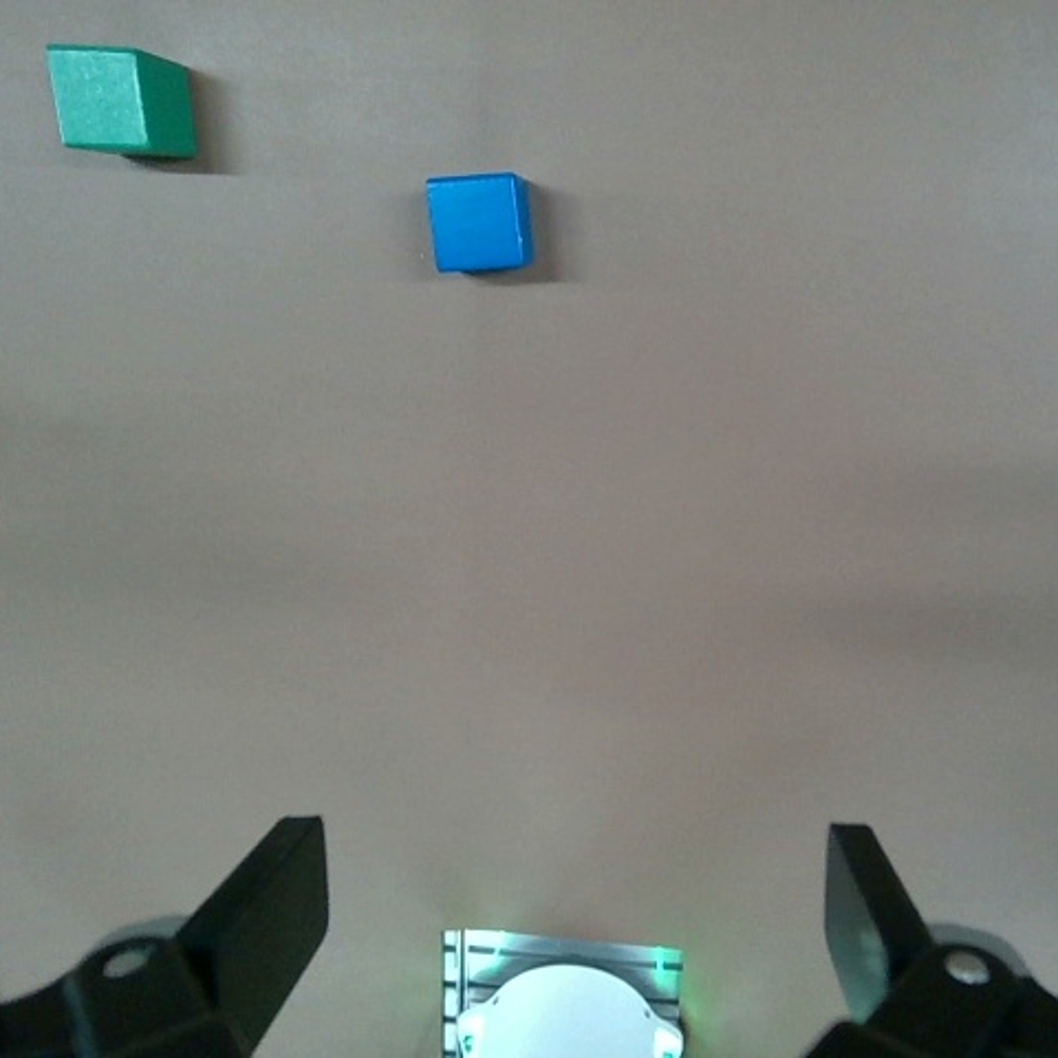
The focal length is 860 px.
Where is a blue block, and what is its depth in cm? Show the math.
Position in the image: (483, 232)
Edges: (432, 227), (529, 217)
Size in the image = √((529 - 432)² + (227 - 217)²) = 98 px
True size ≈ 5.4 cm
Distance = focal length × true size / size in the image = 860 × 5.4 / 98 = 47.4 cm
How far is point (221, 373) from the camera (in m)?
0.546
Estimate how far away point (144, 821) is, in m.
0.661
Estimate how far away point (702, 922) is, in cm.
67.8
